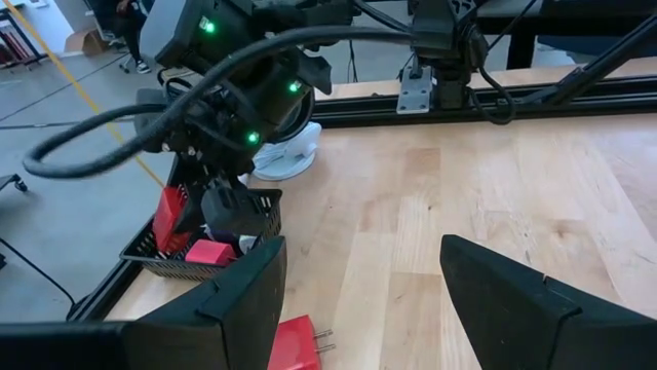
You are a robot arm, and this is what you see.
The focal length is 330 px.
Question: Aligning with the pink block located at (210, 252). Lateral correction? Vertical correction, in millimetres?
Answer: 138 left / 127 down

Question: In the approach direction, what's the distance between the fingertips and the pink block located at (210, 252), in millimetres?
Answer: 209

